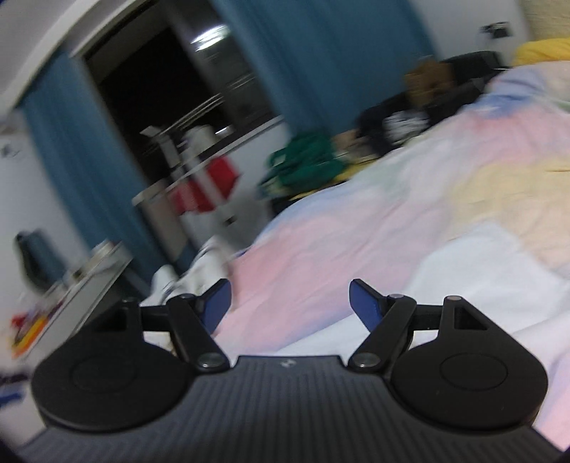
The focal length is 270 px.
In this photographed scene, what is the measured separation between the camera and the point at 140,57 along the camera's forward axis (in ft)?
5.483

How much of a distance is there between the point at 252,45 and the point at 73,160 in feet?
5.950

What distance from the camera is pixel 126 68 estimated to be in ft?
5.566

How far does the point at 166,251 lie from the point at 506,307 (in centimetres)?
130.1

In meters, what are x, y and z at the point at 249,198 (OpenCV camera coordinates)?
(-0.300, -0.184, 1.914)

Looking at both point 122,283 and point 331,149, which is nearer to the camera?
point 331,149

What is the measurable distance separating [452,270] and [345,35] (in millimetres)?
1774

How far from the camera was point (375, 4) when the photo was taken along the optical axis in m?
1.330

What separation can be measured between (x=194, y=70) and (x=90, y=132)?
103.0cm

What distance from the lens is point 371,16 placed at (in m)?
1.376

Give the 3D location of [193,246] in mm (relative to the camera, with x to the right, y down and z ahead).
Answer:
(-595, 145, 1553)

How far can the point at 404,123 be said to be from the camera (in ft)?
4.347

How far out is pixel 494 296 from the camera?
0.221m

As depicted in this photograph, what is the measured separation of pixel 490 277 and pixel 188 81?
2237 mm

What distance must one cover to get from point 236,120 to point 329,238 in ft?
5.464

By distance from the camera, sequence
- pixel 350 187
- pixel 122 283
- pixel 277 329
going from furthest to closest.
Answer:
1. pixel 122 283
2. pixel 350 187
3. pixel 277 329

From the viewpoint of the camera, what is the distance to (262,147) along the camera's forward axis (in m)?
1.813

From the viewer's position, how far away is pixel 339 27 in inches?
55.55

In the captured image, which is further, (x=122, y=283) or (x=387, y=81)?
(x=122, y=283)

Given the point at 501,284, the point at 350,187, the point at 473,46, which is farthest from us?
the point at 473,46

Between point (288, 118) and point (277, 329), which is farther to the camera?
point (288, 118)

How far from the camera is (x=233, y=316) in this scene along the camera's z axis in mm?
460

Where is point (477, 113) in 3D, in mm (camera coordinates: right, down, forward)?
(553, -324, 589)
